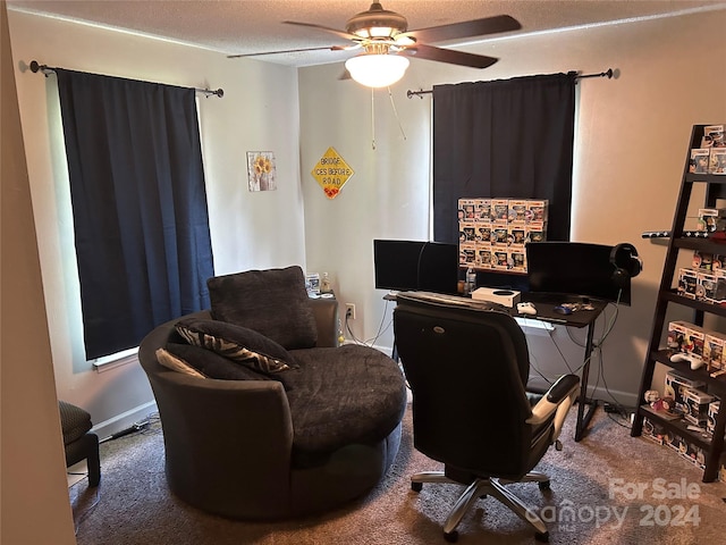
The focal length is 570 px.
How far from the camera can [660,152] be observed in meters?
3.21

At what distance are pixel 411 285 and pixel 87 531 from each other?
7.51ft

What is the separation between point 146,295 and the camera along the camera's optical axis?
3371mm

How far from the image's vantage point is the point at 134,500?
2697mm

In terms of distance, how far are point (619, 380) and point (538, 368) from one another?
1.69 feet

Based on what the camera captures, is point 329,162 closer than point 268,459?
No

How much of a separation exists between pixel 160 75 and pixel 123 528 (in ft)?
8.25

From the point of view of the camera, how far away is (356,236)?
4.46 metres

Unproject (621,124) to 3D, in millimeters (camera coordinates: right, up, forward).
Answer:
(1510, 866, 3309)

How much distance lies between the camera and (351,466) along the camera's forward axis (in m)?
2.56

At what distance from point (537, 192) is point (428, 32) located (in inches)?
67.2

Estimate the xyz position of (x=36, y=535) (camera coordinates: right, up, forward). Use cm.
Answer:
(-43, -34, 74)

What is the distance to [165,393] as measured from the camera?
8.14ft

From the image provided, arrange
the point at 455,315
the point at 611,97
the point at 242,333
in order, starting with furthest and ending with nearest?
the point at 611,97 > the point at 242,333 > the point at 455,315

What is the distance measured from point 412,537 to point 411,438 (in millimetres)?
840

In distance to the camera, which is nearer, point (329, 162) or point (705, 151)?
point (705, 151)

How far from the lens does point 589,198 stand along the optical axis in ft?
11.4

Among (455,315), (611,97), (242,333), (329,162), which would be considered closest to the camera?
(455,315)

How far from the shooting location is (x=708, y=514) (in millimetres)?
2502

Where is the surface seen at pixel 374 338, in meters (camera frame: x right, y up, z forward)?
(0.10, -0.53, 4.54)

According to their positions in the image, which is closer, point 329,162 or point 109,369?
point 109,369

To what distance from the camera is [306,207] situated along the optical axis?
4.65m

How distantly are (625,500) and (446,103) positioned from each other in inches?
101
